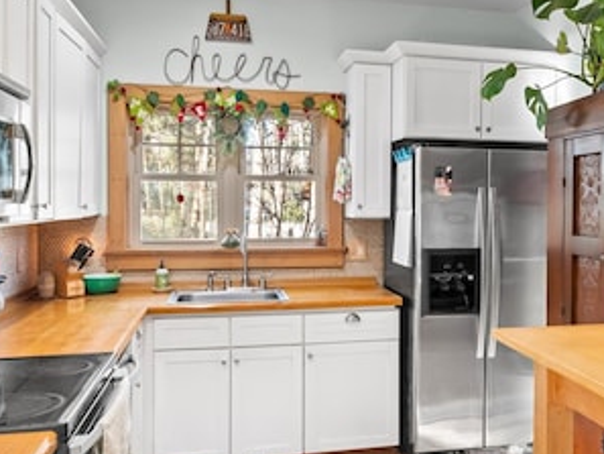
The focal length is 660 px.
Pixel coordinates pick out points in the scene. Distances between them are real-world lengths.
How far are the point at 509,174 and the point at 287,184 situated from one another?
4.50 feet

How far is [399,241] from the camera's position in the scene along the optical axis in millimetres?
3720

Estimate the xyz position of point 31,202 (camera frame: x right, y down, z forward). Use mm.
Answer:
(-982, -96, 2643)

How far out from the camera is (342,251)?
4.12 m

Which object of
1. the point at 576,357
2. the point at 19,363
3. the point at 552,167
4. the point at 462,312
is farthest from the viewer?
the point at 462,312

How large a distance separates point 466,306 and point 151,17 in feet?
8.01

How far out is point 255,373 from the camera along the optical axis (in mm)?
3522

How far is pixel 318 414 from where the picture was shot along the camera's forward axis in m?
3.58

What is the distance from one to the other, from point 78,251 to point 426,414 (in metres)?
2.04

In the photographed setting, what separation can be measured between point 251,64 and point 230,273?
49.6 inches

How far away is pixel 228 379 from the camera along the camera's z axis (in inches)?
138

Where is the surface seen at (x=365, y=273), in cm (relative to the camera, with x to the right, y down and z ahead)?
(41, 29, 418)

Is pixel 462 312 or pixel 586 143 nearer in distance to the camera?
pixel 586 143

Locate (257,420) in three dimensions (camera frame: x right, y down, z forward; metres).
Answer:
(-0.21, 0.99, 3.54)

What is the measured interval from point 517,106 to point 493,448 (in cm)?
194

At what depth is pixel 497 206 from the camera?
350cm

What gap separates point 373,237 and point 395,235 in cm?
34

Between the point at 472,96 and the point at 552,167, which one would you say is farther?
the point at 472,96

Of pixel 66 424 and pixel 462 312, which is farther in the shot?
pixel 462 312

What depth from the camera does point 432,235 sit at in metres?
3.48

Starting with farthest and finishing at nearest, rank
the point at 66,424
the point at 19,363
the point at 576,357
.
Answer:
the point at 19,363 > the point at 66,424 > the point at 576,357

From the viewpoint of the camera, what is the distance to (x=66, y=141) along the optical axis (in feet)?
10.5

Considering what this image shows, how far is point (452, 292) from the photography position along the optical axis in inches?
139
